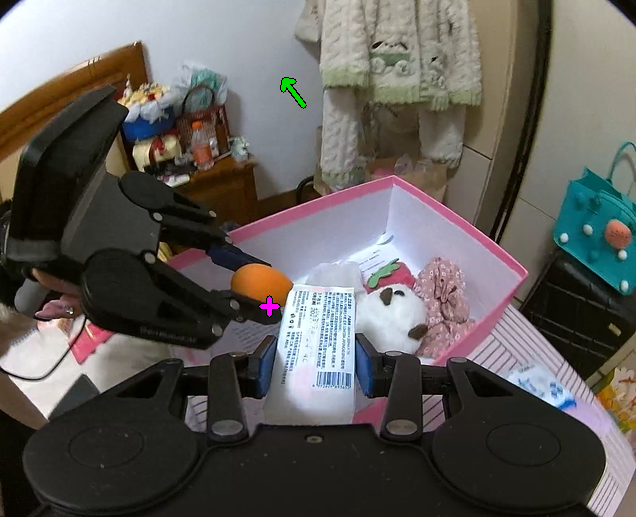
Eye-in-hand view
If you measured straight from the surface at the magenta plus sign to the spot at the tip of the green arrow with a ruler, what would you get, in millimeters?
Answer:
~1278mm
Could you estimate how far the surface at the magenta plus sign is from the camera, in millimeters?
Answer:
~206mm
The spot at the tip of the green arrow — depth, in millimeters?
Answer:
~1115mm
